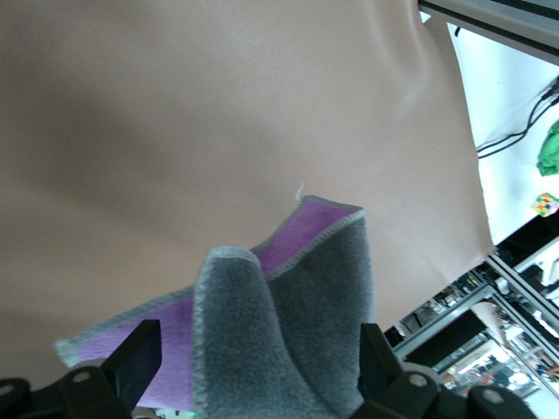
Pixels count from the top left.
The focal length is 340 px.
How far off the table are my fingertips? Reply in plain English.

The tips are 35.8 centimetres up.

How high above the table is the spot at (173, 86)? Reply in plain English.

Its height is 0.0 centimetres.

